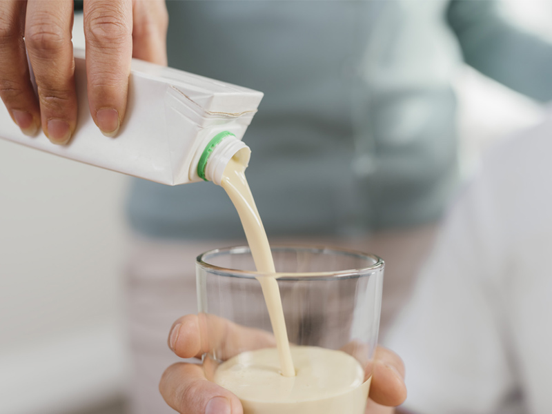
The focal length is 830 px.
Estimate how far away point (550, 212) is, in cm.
47.9
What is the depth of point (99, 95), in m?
0.372
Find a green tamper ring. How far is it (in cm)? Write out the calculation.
Pixel: (209, 152)
Edges: (197, 174), (223, 131)
Span in pixels = sqrt((223 - 197)**2 + (174 - 131)**2) = 50 px
Real span ~ 2.3 cm
Depth = focal length * real span / span in pixels = 830 * 2.3 / 50 = 38.2 cm
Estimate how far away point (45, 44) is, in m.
0.376
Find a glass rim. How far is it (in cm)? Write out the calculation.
Pixel: (293, 274)
Edges: (195, 262), (384, 265)
Span in pixels = sqrt((384 - 195)**2 + (265 - 262)**2) = 189 px
Real span ~ 8.0 cm
Depth = focal length * real span / span in pixels = 830 * 8.0 / 189 = 35.1 cm
